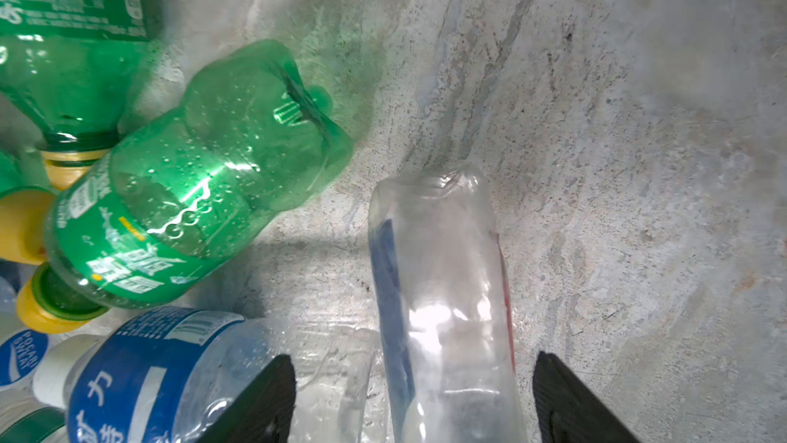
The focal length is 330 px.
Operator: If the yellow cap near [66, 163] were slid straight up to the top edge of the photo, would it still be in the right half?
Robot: no
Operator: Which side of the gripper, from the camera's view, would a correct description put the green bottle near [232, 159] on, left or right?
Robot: left
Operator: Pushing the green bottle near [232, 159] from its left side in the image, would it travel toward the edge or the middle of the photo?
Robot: the middle
